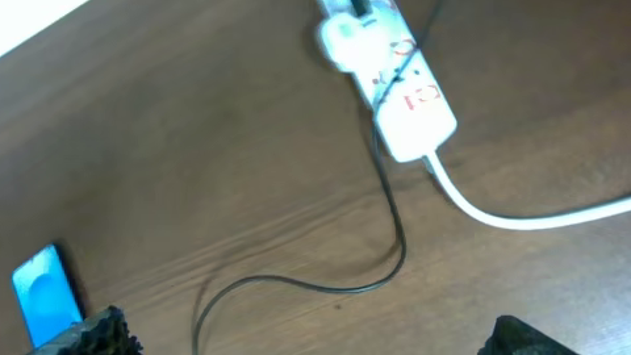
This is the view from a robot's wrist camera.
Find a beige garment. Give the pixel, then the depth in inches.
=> No beige garment in this image.
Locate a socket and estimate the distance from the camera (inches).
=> (389, 67), 16.3 inches
